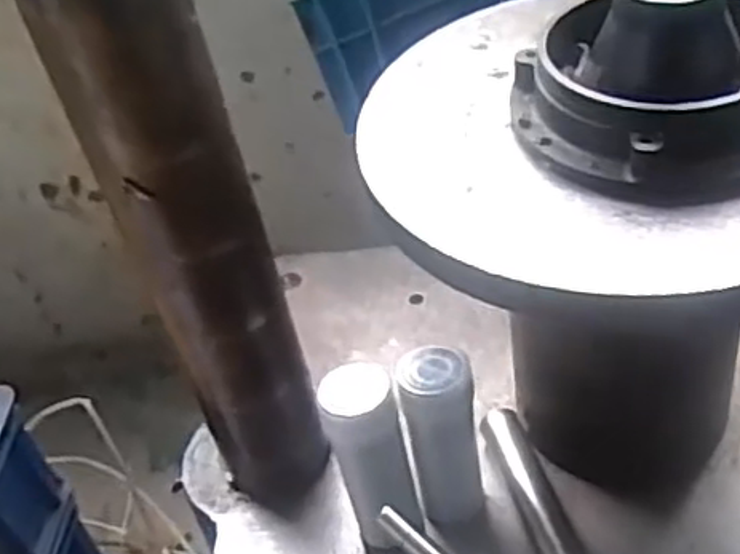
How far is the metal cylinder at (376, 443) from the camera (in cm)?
49.6
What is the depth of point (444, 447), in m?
0.489
